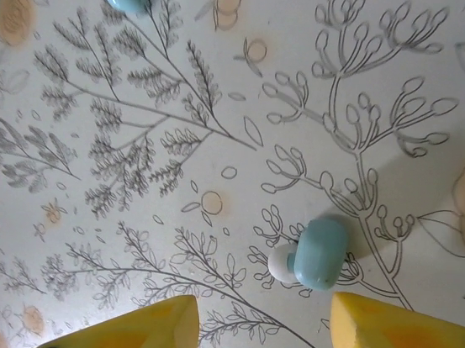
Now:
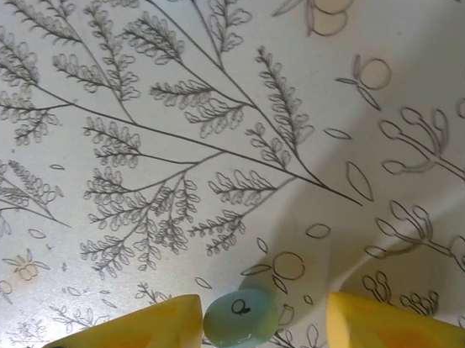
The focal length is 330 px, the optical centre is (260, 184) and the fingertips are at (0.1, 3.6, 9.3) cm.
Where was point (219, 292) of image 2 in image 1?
[168, 226]
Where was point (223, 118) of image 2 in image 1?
[168, 92]
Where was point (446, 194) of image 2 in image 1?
[312, 137]
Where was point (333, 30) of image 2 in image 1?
[230, 24]
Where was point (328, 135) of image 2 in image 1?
[231, 98]
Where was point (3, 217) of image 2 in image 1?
[43, 174]
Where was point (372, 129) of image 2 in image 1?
[258, 91]
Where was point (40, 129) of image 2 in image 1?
[67, 110]
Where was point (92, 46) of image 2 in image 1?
[97, 51]
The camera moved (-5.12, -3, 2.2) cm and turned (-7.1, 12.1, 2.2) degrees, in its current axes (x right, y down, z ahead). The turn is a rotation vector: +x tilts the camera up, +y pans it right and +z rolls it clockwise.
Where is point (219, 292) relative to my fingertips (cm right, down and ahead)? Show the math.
Match in image 1: (168, 226)
Lens distortion: small
Without the rotation = (168, 226) rotated by (7.1, -12.1, -2.2) degrees = (89, 192)
Shift in x = 89 - 219 = -130 px
Pixels from centre = 89 - 260 = -171 px
Depth = (focal length × move right - pixels from centre × move ahead) / shift = (330 × (-5.12) - (-171) × 2.2) / (-130) = (-1689.6 - (-376.2)) / (-130) = -1313.4 / (-130) = 10.1 cm
Right of the camera = (x - centre x) × depth / focal length = (219 - 260) × 10.1 / 330 = -1.3 cm
Down from the camera = (y - centre y) × depth / focal length = (292 - 184) × 10.1 / 330 = 3.3 cm
Offset = (right, down, depth) - fingertips = (-1.3, 3.3, 10.1) - (0.1, 3.6, 9.3) = (-1.4, -0.3, 0.8) cm
Between the fingers? maybe
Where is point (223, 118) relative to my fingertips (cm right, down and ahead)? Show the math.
Match in image 1: (168, 92)
Lens distortion: small
Without the rotation = (168, 92) rotated by (7.1, -12.1, -2.2) degrees = (75, 41)
Shift in x = 75 - 223 = -148 px
Pixels from centre = 75 - 260 = -185 px
Depth = (focal length × move right - pixels from centre × move ahead) / shift = (330 × (-5.12) - (-185) × 2.2) / (-148) = (-1689.6 - (-407)) / (-148) = -1282.6 / (-148) = 8.7 cm
Right of the camera = (x - centre x) × depth / focal length = (223 - 260) × 8.7 / 330 = -1.0 cm
Down from the camera = (y - centre y) × depth / focal length = (118 - 184) × 8.7 / 330 = -1.7 cm
Offset = (right, down, depth) - fingertips = (-1.0, -1.7, 8.7) - (0.1, 3.6, 9.3) = (-1.1, -5.3, -0.6) cm
Between the fingers? no
